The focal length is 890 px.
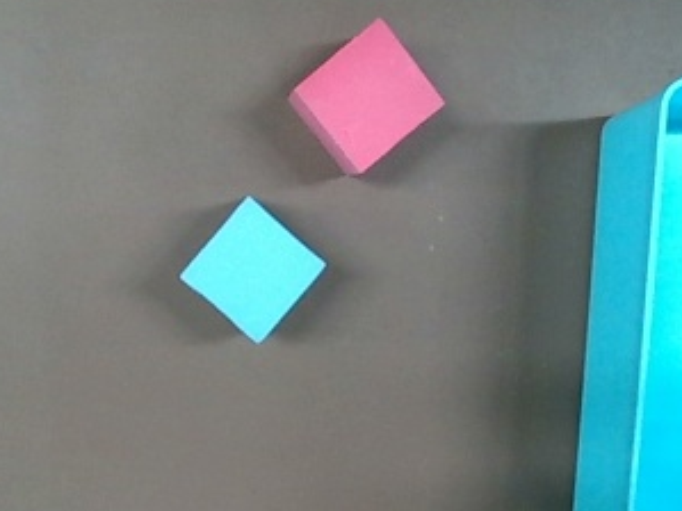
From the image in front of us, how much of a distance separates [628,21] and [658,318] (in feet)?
0.60

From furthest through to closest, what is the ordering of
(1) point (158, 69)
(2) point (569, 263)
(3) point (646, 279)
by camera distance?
(2) point (569, 263) → (1) point (158, 69) → (3) point (646, 279)

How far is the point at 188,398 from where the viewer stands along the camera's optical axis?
55.2 centimetres

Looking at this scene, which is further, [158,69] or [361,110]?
[158,69]

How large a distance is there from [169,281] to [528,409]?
0.24m

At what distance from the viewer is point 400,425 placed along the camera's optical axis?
0.57m

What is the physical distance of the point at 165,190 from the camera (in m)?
0.54

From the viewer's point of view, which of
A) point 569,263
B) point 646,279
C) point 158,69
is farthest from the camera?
point 569,263

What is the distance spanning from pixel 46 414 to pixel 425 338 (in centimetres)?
24.6

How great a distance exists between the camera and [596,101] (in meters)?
0.57

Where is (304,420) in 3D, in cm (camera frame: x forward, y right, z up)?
(56.2, -2.4, -10.7)

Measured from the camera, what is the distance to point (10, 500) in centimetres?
54.3

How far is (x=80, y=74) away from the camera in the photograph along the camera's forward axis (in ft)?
1.75

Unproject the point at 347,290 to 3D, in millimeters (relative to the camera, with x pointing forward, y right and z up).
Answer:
(559, 3, -23)

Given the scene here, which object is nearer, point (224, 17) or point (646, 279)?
point (646, 279)

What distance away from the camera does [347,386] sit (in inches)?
22.18

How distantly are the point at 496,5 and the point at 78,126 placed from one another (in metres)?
0.26

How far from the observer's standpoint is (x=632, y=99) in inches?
22.53

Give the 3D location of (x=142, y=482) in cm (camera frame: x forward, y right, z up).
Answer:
(55.3, -12.8, -14.7)

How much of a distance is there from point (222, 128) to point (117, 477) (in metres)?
0.23

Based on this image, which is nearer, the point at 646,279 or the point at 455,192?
the point at 646,279

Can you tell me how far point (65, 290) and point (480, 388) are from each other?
271mm

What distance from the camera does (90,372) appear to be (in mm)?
544
